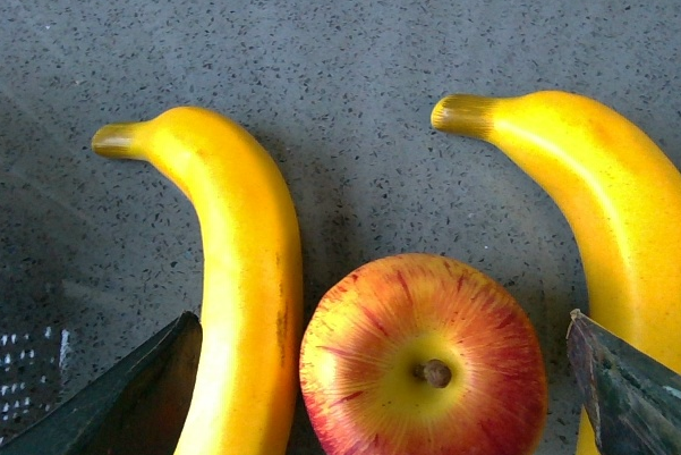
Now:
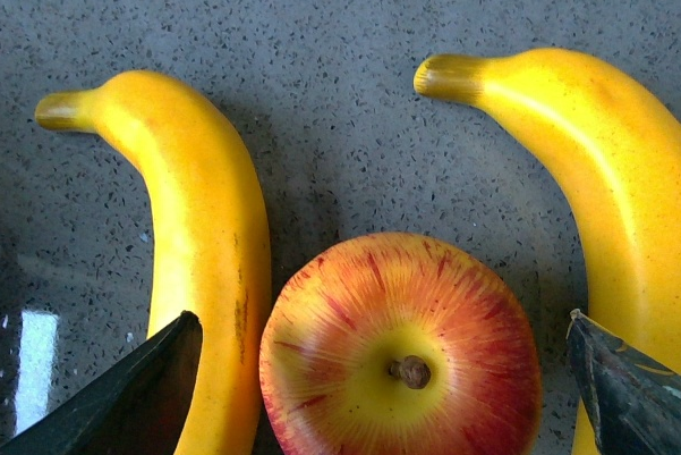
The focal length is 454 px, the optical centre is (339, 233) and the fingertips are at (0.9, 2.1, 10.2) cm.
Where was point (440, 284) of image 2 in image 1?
[459, 298]
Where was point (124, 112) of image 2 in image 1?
[176, 144]
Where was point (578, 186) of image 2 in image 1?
[579, 214]
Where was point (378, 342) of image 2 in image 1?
[407, 347]
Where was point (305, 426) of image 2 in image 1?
[344, 418]
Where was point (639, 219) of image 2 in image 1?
[633, 244]
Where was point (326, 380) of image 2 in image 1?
[363, 379]
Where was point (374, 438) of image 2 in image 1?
[404, 429]
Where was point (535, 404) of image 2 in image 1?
[541, 403]
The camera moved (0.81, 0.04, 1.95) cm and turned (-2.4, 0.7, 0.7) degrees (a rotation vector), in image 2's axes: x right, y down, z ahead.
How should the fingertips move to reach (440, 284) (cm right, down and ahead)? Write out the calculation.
Match in image 1: (459, 298)
Lens distortion: small
Corrected for the turn = (459, 298) rotated by (2.4, -0.7, -0.7) degrees = (453, 277)
Parallax in x = 453 - 440 = 13 px
Pixels from centre = 453 - 339 = 114 px
Depth = (focal length × move right - pixels from centre × move ahead) / parallax = (454 × 0.81 - 114 × 1.95) / 13 = (367.74 - 222.3) / 13 = 145.44 / 13 = 11.2 cm
Right of the camera = (x - centre x) × depth / focal length = (440 - 339) × 11.2 / 454 = 2.5 cm
Down from the camera = (y - centre y) × depth / focal length = (284 - 233) × 11.2 / 454 = 1.3 cm
Offset = (right, down, depth) - fingertips = (2.5, 1.3, 11.2) - (0.9, 2.1, 10.2) = (1.6, -0.8, 1.0) cm
Is that point where the fingertips would close? maybe
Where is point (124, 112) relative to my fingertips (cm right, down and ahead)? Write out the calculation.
Match in image 1: (176, 144)
Lens distortion: small
Corrected for the turn = (176, 144) rotated by (2.4, -0.7, -0.7) degrees = (167, 126)
Parallax in x = 167 - 124 = 43 px
Pixels from centre = 167 - 339 = -172 px
Depth = (focal length × move right - pixels from centre × move ahead) / parallax = (454 × 0.81 - (-172) × 1.95) / 43 = (367.74 - (-335.4)) / 43 = 703.14 / 43 = 16.4 cm
Right of the camera = (x - centre x) × depth / focal length = (124 - 339) × 16.4 / 454 = -7.8 cm
Down from the camera = (y - centre y) × depth / focal length = (112 - 233) × 16.4 / 454 = -4.4 cm
Offset = (right, down, depth) - fingertips = (-7.8, -4.4, 16.4) - (0.9, 2.1, 10.2) = (-8.7, -6.5, 6.2) cm
Is that point where the fingertips would close? no
